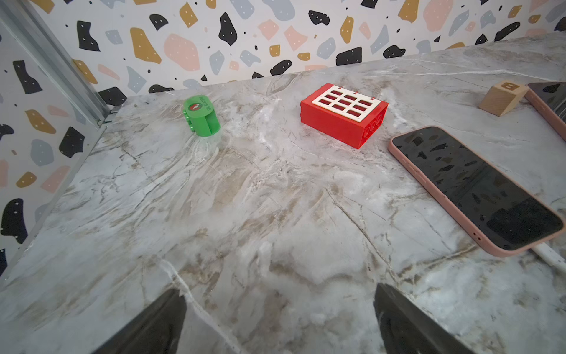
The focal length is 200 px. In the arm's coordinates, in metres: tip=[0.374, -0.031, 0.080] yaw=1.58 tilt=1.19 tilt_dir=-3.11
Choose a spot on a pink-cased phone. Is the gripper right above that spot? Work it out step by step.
Pink-cased phone: pixel (494, 250)
Where the gripper would land: (285, 323)
Offset right in the image ≈ 0.173 m
Offset up in the image ≈ 0.044 m
Image right, in the arm's axes = (cos(yaw), sin(yaw)) = (cos(1.58), sin(1.58)) = (-0.009, 1.000)
Image up, in the arm's axes = (-sin(yaw), cos(yaw)) = (-1.000, -0.009)
Move = offset right × image right + offset up × image up = 0.173 × (-0.009, 1.000) + 0.044 × (-1.000, -0.009) = (-0.046, 0.173) m
New position = tip + move = (0.374, -0.031) + (-0.046, 0.173) = (0.328, 0.142) m
Distance to move = √((-0.046)² + 0.173²) = 0.179 m
Lined up (within 0.02 m)? 0.179 ≥ 0.02, so no
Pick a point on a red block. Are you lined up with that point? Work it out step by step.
Red block: pixel (354, 105)
Where the gripper would land: (285, 323)
Offset right in the image ≈ 0.097 m
Offset up in the image ≈ 0.217 m
Image right, in the arm's axes = (cos(yaw), sin(yaw)) = (cos(1.58), sin(1.58)) = (-0.009, 1.000)
Image up, in the arm's axes = (-sin(yaw), cos(yaw)) = (-1.000, -0.009)
Move = offset right × image right + offset up × image up = 0.097 × (-0.009, 1.000) + 0.217 × (-1.000, -0.009) = (-0.218, 0.095) m
New position = tip + move = (0.374, -0.031) + (-0.218, 0.095) = (0.156, 0.064) m
Distance to move = √((-0.218)² + 0.095²) = 0.238 m
Lined up (within 0.02 m)? 0.238 ≥ 0.02, so no
